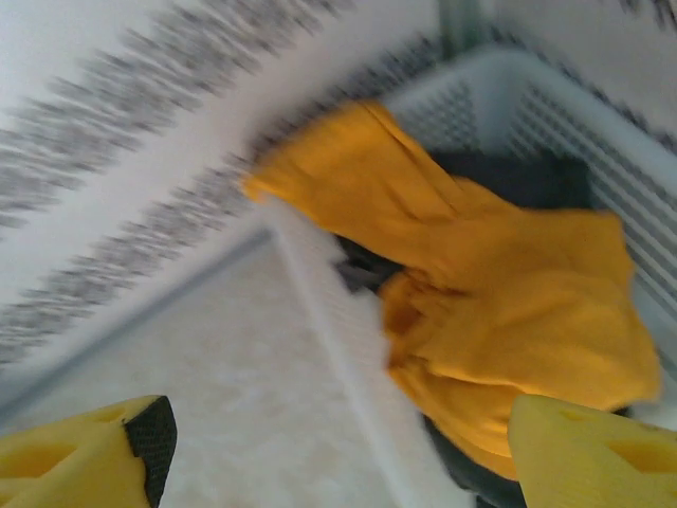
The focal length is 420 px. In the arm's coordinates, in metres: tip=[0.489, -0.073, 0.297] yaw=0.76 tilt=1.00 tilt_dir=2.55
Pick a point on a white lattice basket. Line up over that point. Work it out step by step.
White lattice basket: at (344, 307)
Going straight down, the gripper lands at: (445, 466)
Gap right in the image ~ -0.063 m
Gap up in the image ~ 0.114 m
Image right, in the arm's axes = (cos(yaw), sin(yaw)) = (cos(0.76), sin(0.76)) = (0.725, 0.689)
Image up, in the arm's axes = (-sin(yaw), cos(yaw)) = (-0.689, 0.725)
Move = gap right * image right + gap up * image up = -0.063 * (0.725, 0.689) + 0.114 * (-0.689, 0.725) = (-0.124, 0.039) m
Target = tip + move = (0.489, -0.073) + (-0.124, 0.039) = (0.365, -0.034) m
Distance to move = sqrt((-0.124)**2 + 0.039**2) = 0.130 m
Lined up already (within 0.02 m)? 0.130 >= 0.02, so no
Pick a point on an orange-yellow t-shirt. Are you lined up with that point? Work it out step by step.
Orange-yellow t-shirt: at (508, 307)
Going straight down, the gripper lands at: (445, 466)
Gap right in the image ~ 0.053 m
Gap up in the image ~ 0.083 m
Image right, in the arm's axes = (cos(yaw), sin(yaw)) = (cos(0.76), sin(0.76)) = (0.725, 0.689)
Image up, in the arm's axes = (-sin(yaw), cos(yaw)) = (-0.689, 0.725)
Move = gap right * image right + gap up * image up = 0.053 * (0.725, 0.689) + 0.083 * (-0.689, 0.725) = (-0.019, 0.097) m
Target = tip + move = (0.489, -0.073) + (-0.019, 0.097) = (0.470, 0.024) m
Distance to move = sqrt((-0.019)**2 + 0.097**2) = 0.099 m
Lined up (within 0.02 m)? 0.099 >= 0.02, so no
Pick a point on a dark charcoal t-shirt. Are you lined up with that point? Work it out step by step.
Dark charcoal t-shirt: at (524, 178)
Going straight down, the gripper lands at: (445, 466)
Gap right in the image ~ 0.091 m
Gap up in the image ~ 0.213 m
Image right, in the arm's axes = (cos(yaw), sin(yaw)) = (cos(0.76), sin(0.76)) = (0.725, 0.689)
Image up, in the arm's axes = (-sin(yaw), cos(yaw)) = (-0.689, 0.725)
Move = gap right * image right + gap up * image up = 0.091 * (0.725, 0.689) + 0.213 * (-0.689, 0.725) = (-0.081, 0.217) m
Target = tip + move = (0.489, -0.073) + (-0.081, 0.217) = (0.408, 0.144) m
Distance to move = sqrt((-0.081)**2 + 0.217**2) = 0.232 m
Lined up (within 0.02 m)? 0.232 >= 0.02, so no
